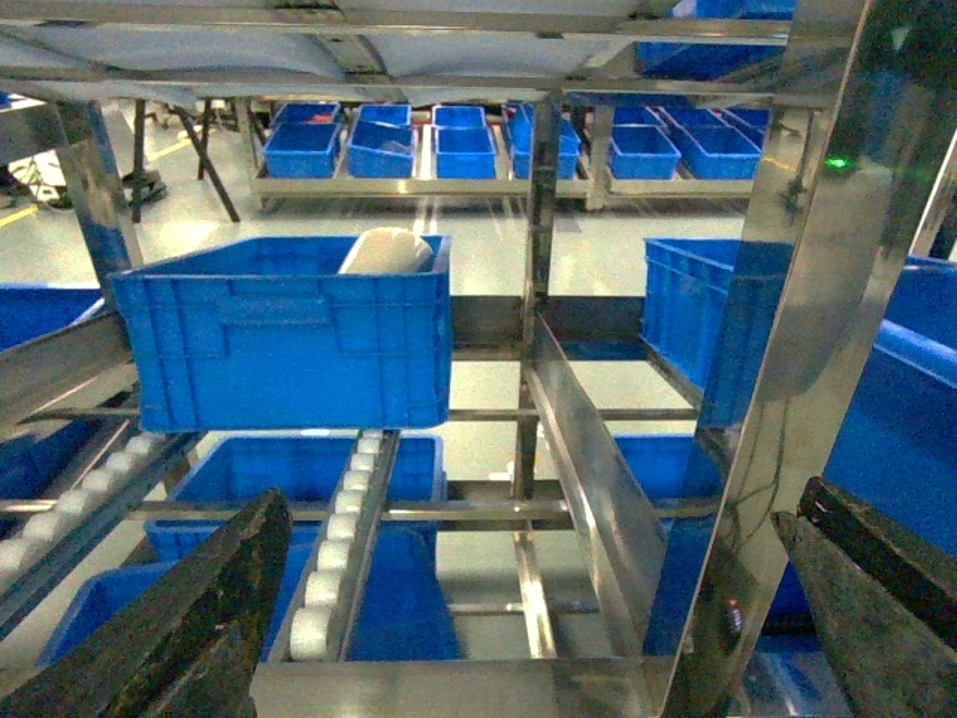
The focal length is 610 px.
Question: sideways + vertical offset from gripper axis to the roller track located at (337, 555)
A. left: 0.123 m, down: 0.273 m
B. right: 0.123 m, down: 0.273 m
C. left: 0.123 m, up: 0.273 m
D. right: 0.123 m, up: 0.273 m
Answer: A

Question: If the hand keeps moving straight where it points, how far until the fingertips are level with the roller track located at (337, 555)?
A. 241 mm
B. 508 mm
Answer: A

